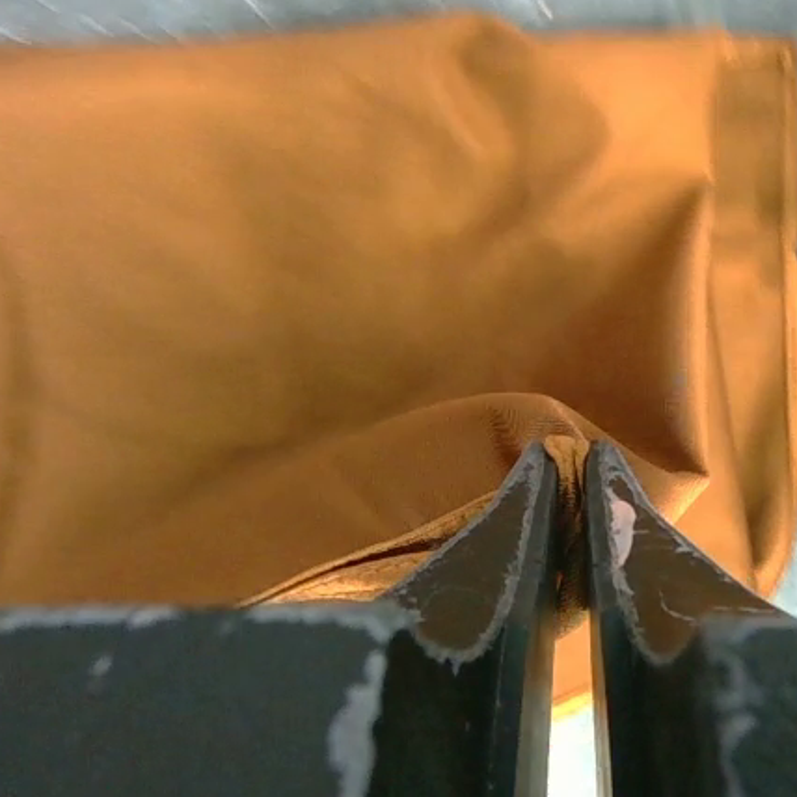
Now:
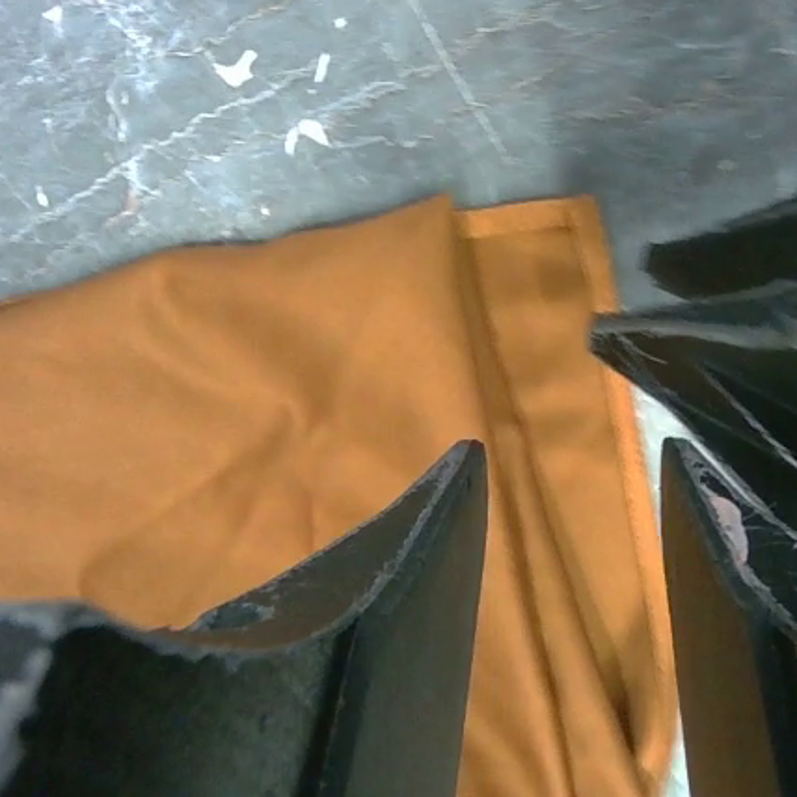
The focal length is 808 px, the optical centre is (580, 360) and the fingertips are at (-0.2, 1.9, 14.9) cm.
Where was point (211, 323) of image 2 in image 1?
[489, 91]
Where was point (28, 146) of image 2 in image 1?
out of view
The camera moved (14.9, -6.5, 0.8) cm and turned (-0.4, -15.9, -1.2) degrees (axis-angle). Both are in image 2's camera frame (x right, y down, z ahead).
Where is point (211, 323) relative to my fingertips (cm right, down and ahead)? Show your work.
Same point in image 1: (489, 91)
Lens distortion: small
Corrected for the turn = (489, 91) rotated by (0.4, 15.9, 1.2) degrees = (721, 83)
Disparity in x = 721 - 211 = 510 px
Pixels from centre = 721 - 580 = 141 px
Depth = (focal length * move right - pixels from centre * move ahead) / disparity = (808 * 14.9 - 141 * 0.8) / 510 = (12039.2 - 112.8) / 510 = 11926.4 / 510 = 23.4 cm
Right of the camera = (x - centre x) * depth / focal length = (211 - 580) * 23.4 / 808 = -10.7 cm
Down from the camera = (y - centre y) * depth / focal length = (323 - 360) * 23.4 / 808 = -1.1 cm
Offset = (right, down, depth) - fingertips = (-10.7, -1.1, 23.4) - (-0.2, 1.9, 14.9) = (-10.5, -3.0, 8.5) cm
Between the fingers? no
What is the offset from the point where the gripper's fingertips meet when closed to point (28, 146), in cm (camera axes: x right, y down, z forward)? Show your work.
Same point in image 1: out of view, so can't triangulate
Depth by eye: about 21.5 cm
Right of the camera: about -14.9 cm
Down from the camera: about -5.8 cm
Offset = (right, down, depth) - fingertips = (-14.9, -5.8, 21.5) - (-0.2, 1.9, 14.9) = (-14.7, -7.7, 6.6) cm
Between the fingers? no
